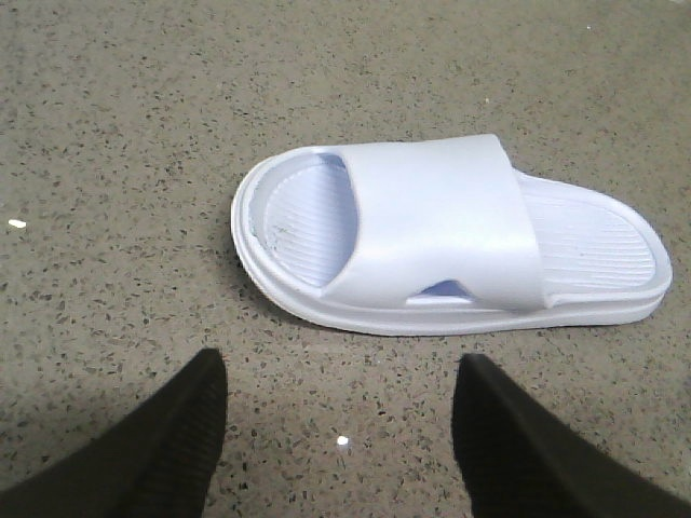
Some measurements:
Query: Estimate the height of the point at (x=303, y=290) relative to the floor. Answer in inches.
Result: Its height is 1.1 inches.
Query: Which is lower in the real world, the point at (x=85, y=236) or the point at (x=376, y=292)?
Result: The point at (x=85, y=236) is lower.
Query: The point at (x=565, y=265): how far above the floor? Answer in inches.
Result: It's 1.1 inches up.
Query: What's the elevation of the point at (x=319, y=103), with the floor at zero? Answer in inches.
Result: It's 0.0 inches up.
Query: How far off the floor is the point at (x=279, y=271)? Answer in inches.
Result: Its height is 1.2 inches.
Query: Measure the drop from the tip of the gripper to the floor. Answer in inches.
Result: I'd estimate 3.9 inches.
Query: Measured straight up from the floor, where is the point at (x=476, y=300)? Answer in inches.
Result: Its height is 1.3 inches.
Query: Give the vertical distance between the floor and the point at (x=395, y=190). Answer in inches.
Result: Its height is 1.8 inches.
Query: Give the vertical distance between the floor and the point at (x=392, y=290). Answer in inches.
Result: It's 1.4 inches up.
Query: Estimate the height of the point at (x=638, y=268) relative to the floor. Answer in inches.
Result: Its height is 1.2 inches.
